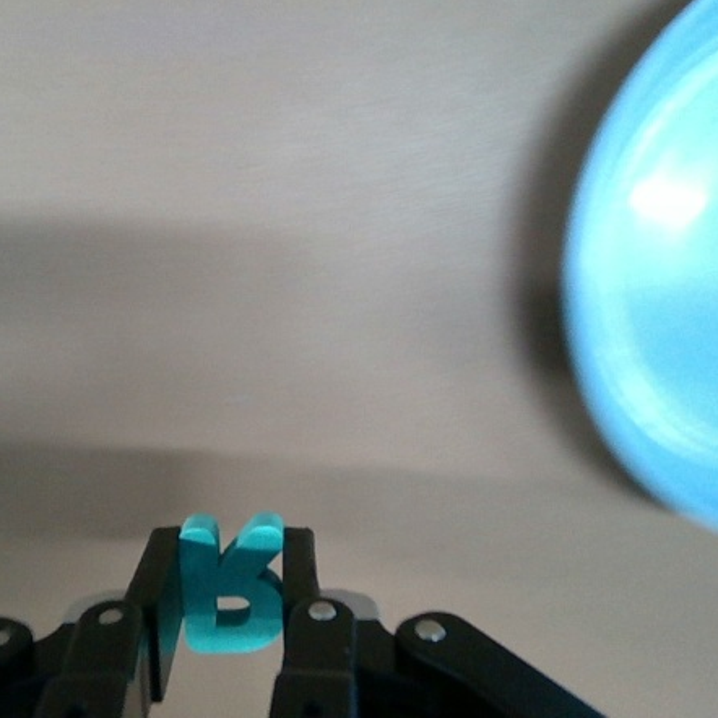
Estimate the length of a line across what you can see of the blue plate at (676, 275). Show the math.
Real span ≈ 15.0 cm
Edges: (676, 20), (676, 509)
Span in pixels = 509 − 20 = 489 px
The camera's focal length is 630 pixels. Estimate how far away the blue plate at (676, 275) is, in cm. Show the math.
Depth = focal length × real span ÷ span in pixels = 630 × 15.0 ÷ 489 = 19.3 cm
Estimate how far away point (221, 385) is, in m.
0.212
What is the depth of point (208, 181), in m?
0.199
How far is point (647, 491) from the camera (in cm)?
22.8
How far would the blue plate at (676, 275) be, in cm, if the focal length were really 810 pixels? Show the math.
Depth = focal length × real span ÷ span in pixels = 810 × 15.0 ÷ 489 = 24.8 cm
